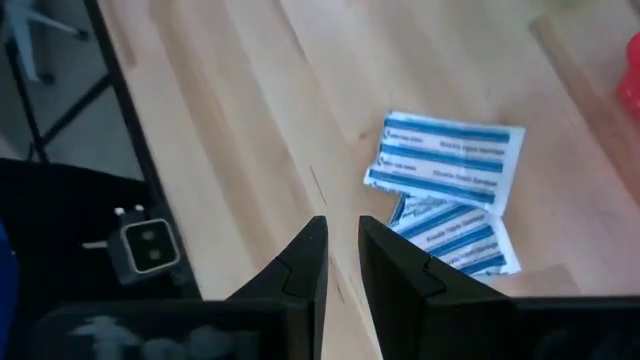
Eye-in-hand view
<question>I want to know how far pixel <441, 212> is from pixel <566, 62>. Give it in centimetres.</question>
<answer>11.2 cm</answer>
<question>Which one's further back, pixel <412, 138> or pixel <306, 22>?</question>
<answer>pixel <306, 22></answer>
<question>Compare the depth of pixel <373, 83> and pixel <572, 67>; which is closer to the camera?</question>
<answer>pixel <572, 67></answer>
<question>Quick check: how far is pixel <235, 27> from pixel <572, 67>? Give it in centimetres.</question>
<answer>25.0 cm</answer>
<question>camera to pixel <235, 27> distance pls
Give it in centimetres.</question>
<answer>28.4 cm</answer>
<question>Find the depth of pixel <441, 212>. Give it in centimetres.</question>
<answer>21.3 cm</answer>
